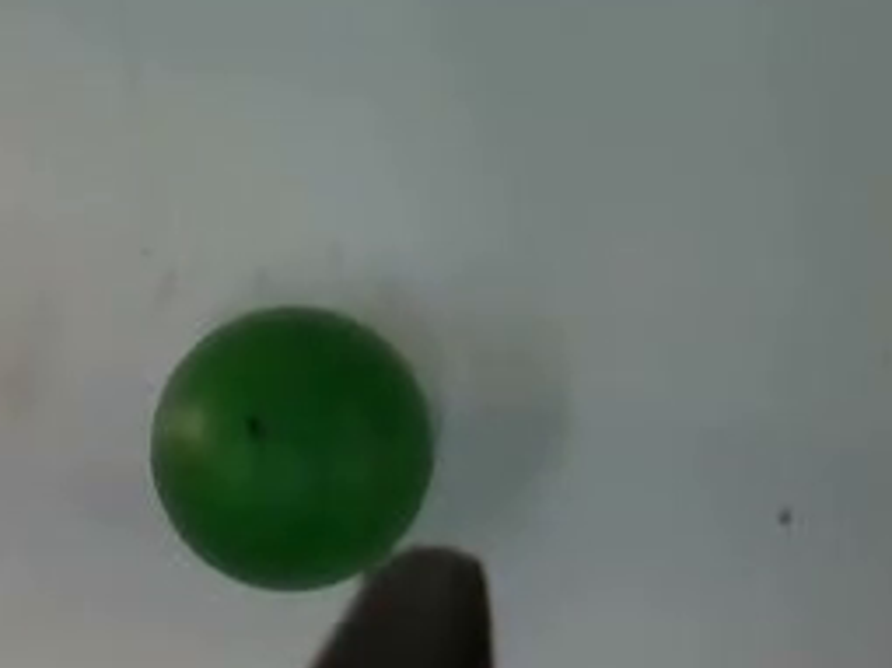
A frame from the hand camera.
the green ball distance from viewpoint: 319 millimetres
true width of the green ball: 43 millimetres
